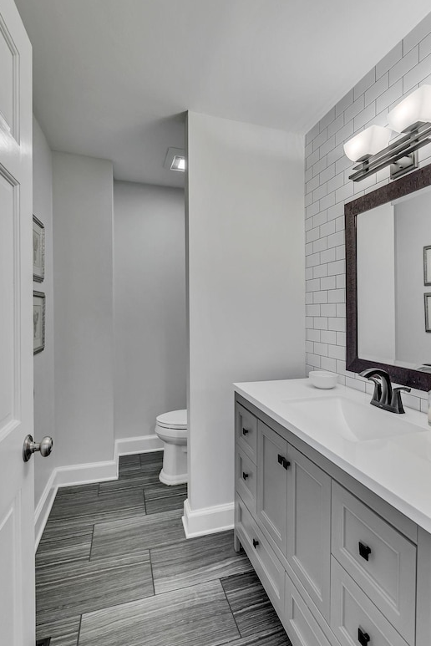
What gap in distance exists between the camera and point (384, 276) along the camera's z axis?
1.61 metres

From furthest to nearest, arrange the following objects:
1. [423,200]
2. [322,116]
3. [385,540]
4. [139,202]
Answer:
[139,202]
[322,116]
[423,200]
[385,540]

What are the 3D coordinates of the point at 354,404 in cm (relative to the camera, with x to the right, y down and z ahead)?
(63, 36, 159)

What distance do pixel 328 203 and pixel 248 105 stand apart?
73cm

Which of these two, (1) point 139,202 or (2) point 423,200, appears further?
(1) point 139,202

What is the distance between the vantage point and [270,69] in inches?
66.0

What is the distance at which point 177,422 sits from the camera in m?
2.74

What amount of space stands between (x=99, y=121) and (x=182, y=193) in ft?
4.14

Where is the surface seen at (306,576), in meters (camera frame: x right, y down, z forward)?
(0.31, 0.86, 1.24)

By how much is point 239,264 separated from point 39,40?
4.67 ft

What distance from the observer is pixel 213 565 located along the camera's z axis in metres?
1.91

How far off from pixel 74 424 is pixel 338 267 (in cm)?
222

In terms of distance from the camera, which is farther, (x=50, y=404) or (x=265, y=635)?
(x=50, y=404)

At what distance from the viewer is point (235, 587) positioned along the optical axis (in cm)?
176

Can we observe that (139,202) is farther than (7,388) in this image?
Yes

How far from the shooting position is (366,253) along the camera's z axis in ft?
5.69

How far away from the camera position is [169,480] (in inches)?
109

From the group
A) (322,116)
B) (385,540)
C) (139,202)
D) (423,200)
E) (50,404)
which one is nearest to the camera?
(385,540)

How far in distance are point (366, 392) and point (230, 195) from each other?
1360 millimetres

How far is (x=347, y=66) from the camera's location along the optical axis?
5.39 ft

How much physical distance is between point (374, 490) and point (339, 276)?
131 centimetres

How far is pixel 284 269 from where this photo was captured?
228 centimetres

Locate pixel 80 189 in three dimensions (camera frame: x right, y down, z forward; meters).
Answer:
(-1.02, -1.02, 2.69)
